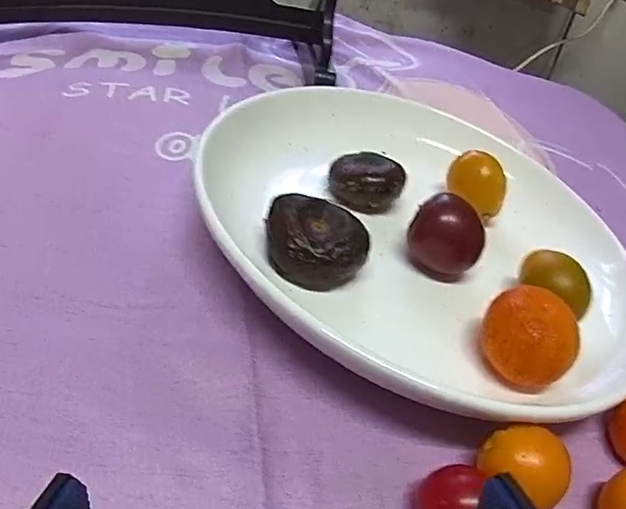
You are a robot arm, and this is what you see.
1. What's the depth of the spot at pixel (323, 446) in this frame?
17.5 centimeters
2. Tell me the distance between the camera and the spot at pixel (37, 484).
13.7 centimeters
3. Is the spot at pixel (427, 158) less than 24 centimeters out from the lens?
no
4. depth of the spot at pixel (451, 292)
25.3 centimeters
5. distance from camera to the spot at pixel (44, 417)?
15.5 centimeters
